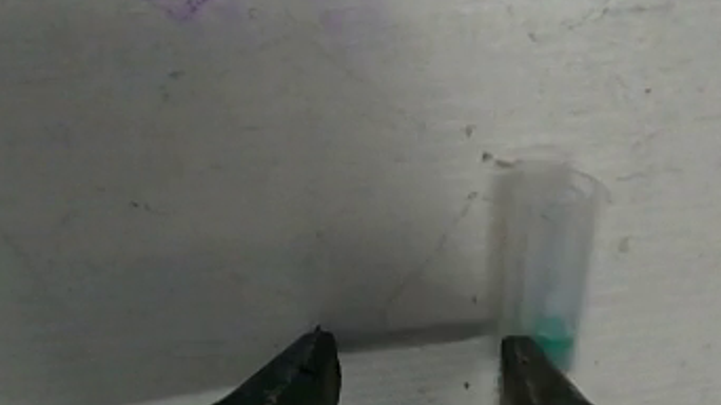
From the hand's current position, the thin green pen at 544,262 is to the right.
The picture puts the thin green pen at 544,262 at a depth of 15 centimeters.
